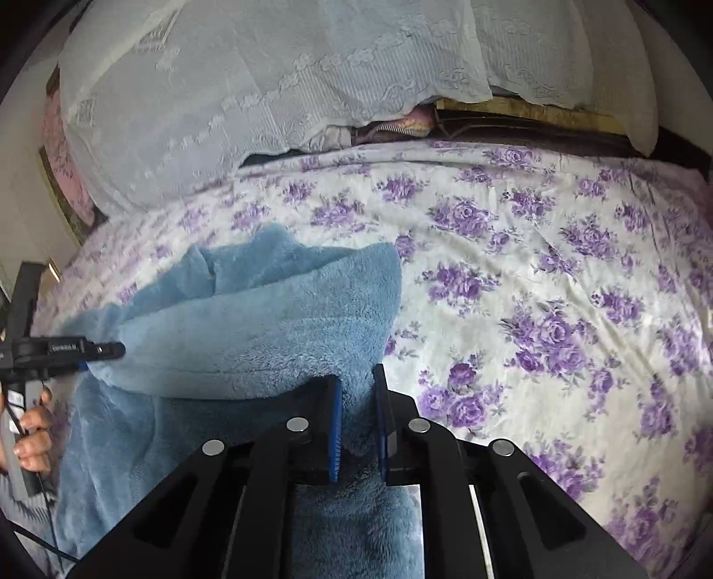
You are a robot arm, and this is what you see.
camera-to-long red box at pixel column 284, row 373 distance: long red box not visible
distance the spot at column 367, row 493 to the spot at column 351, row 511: 1 cm
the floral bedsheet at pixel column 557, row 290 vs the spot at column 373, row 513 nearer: the spot at column 373, row 513
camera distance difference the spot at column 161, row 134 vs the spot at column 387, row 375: 36 cm
